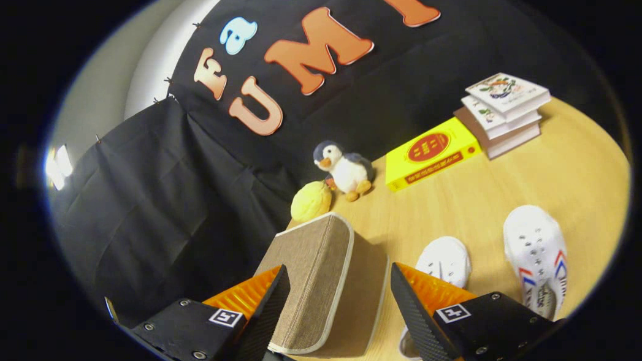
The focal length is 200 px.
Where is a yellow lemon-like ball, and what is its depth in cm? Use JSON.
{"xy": [311, 201], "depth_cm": 67.6}
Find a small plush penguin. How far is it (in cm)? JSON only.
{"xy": [343, 168], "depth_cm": 63.2}
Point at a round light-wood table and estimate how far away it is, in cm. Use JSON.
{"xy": [490, 202], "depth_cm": 30.4}
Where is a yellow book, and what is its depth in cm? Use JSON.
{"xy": [429, 153], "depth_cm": 50.1}
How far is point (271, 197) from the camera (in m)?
1.215
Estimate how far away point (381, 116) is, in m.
0.717
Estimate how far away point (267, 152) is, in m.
1.035
